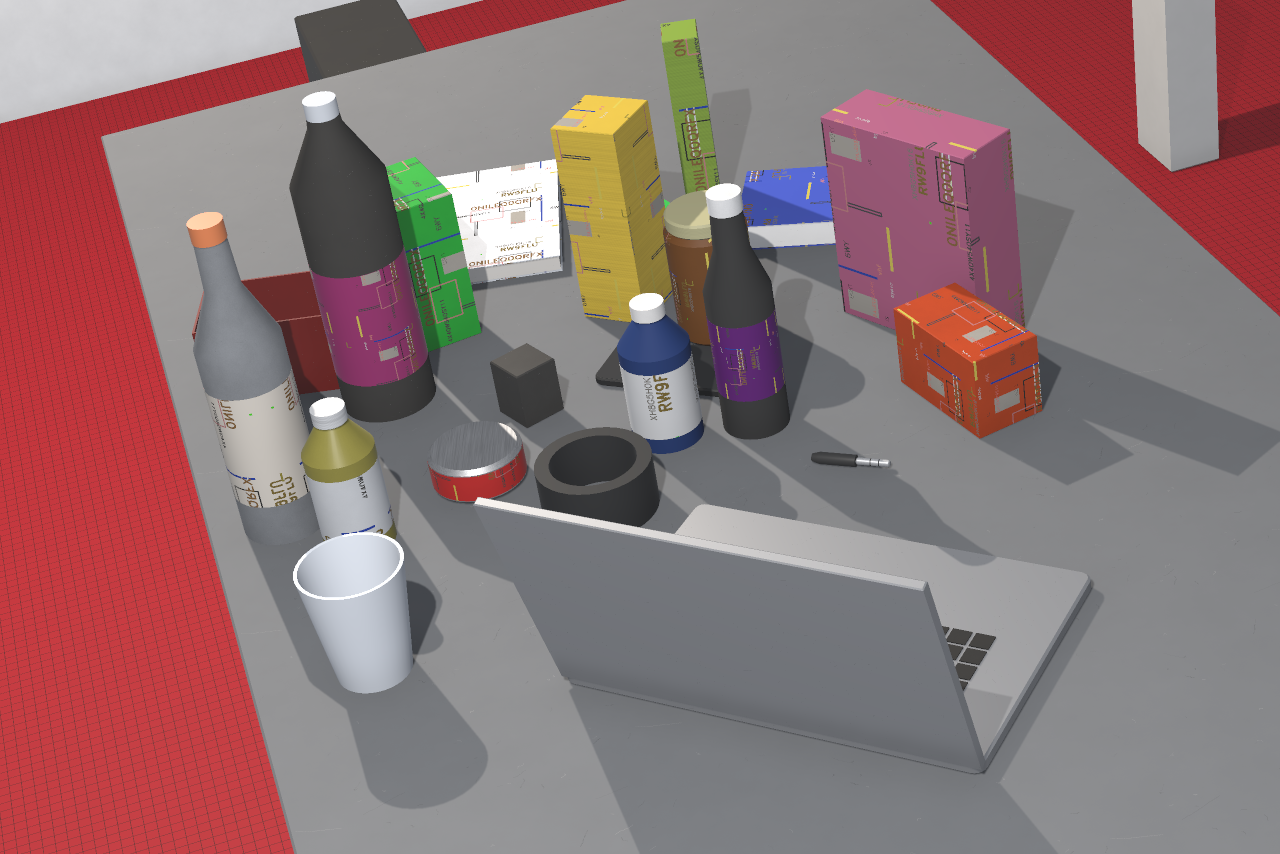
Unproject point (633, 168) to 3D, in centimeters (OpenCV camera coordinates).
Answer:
(-0.6, -24.1, 233.4)

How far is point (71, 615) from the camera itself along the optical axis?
12.483 ft

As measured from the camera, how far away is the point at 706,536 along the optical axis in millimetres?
2072

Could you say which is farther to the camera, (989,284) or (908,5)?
(908,5)

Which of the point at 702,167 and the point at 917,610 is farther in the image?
the point at 702,167

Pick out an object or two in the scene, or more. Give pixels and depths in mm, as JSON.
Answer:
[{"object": "bottle", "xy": [659, 378], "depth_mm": 2164}, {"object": "block", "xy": [527, 385], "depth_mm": 2256}]

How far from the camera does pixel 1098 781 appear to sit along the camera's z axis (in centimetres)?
177.2

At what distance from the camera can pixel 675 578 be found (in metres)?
1.76

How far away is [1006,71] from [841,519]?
0.84 meters

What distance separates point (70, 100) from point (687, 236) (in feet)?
11.26

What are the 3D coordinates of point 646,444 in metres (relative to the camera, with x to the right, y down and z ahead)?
(0.006, 0.015, 2.135)

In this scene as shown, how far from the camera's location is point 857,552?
2022 mm

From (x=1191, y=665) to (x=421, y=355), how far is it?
799mm

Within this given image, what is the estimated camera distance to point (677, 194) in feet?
8.58

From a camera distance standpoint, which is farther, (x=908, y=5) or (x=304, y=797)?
(x=908, y=5)

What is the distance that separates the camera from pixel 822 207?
8.159ft

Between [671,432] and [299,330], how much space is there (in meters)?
0.39

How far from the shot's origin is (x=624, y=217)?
2.34 metres
